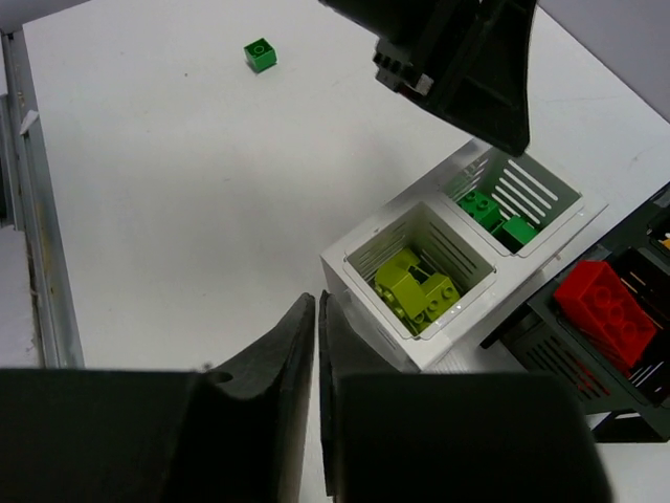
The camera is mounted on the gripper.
A mislabeled point sits on the red lego at pixel (594, 299) although it was supposed to mark the green lego at pixel (262, 57). Is the mistake an offset to the right or left?
right
Someone behind the camera has a finger on the green lego at pixel (262, 57). Should I tell them to slide it left or right to reach the red lego at pixel (594, 299)?
right
If depth keying removed only the more distant of the red lego at pixel (594, 299) and the green lego at pixel (262, 57), would the green lego at pixel (262, 57) stay in the picture?
no
